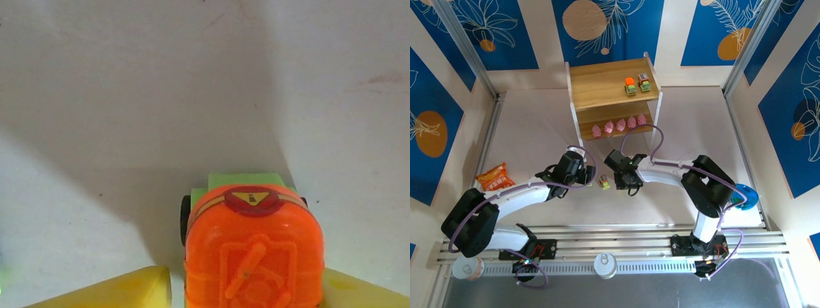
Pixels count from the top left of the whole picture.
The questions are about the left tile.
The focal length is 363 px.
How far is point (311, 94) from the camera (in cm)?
8.9
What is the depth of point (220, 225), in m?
0.06
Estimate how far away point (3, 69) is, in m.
0.09
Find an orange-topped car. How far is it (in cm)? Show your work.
Location: (253, 279)
Endpoints: (185, 268), (322, 268)
Span in pixels = 322 - 185 = 137 px
Real span: about 2.4 cm
Depth = focal length * real span / span in pixels = 363 * 2.4 / 137 = 6.4 cm
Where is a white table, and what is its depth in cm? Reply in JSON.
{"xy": [380, 44], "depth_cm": 8.6}
